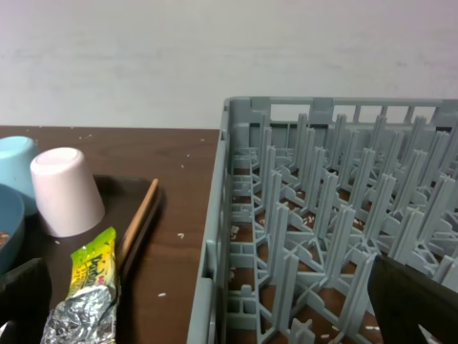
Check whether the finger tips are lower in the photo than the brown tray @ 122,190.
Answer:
Yes.
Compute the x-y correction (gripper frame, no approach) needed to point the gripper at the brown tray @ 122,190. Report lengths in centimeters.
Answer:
Go 13 cm to the left and 13 cm down.
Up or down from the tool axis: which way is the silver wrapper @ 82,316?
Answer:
Go down.
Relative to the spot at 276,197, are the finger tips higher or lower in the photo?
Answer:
In the photo, the finger tips appear lower than the spot at 276,197.
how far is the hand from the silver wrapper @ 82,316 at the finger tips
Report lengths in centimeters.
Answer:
Approximately 19 cm.
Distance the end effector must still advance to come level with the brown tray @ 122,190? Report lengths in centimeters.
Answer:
Roughly 31 cm.
